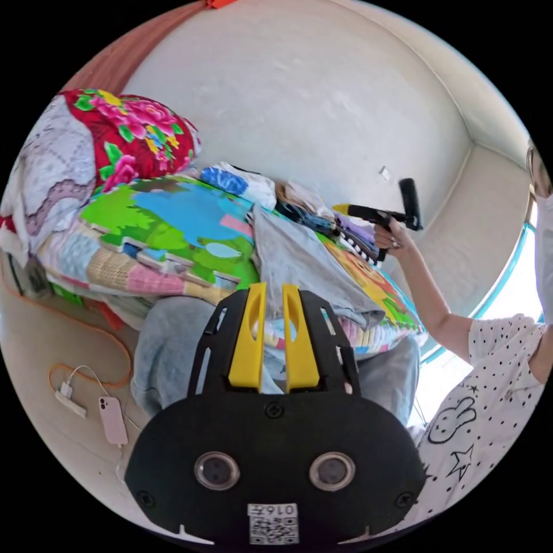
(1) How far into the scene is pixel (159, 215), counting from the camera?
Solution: 9.9 inches
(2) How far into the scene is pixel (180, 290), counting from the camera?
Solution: 8.0 inches
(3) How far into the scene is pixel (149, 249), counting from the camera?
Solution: 7.4 inches
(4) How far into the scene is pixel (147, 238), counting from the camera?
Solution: 7.8 inches
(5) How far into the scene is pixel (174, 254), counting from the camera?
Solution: 8.4 inches
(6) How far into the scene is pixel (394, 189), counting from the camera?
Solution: 42.0 inches
